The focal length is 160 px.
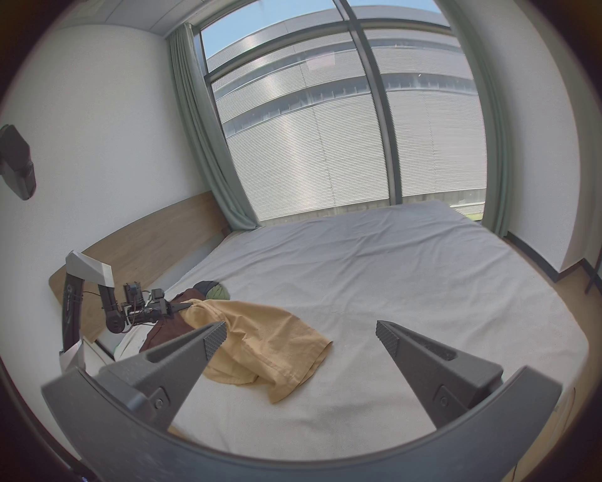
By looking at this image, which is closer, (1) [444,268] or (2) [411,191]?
(1) [444,268]

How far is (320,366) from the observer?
0.343 meters

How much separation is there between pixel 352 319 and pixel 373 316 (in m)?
0.062

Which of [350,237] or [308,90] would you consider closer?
[350,237]

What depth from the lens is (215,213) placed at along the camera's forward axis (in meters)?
1.451

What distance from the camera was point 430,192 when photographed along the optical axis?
43.56 inches

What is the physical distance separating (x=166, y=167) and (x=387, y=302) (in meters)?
1.692

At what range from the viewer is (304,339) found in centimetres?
38.8

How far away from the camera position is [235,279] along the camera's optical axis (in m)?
0.804

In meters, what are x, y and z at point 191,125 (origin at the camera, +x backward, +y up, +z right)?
(-1.105, 1.044, -0.988)

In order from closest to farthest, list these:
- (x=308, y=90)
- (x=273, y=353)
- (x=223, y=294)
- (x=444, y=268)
(x=273, y=353) → (x=444, y=268) → (x=223, y=294) → (x=308, y=90)

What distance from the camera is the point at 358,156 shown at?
4.011ft

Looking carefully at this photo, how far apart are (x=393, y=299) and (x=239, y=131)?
1.655m

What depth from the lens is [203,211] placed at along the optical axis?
1.326m

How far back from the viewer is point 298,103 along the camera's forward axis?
3.590 ft

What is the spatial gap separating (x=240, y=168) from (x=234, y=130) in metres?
0.370

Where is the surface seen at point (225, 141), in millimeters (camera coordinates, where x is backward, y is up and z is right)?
(-1227, 880, -666)

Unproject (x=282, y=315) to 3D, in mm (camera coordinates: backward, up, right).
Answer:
(-451, -219, -53)

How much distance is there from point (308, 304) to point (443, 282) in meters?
0.480

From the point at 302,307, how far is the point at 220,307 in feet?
0.895

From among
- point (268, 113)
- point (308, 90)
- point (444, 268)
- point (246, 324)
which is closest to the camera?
point (246, 324)

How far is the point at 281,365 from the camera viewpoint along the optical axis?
323 mm

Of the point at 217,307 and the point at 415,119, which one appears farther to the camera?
the point at 415,119
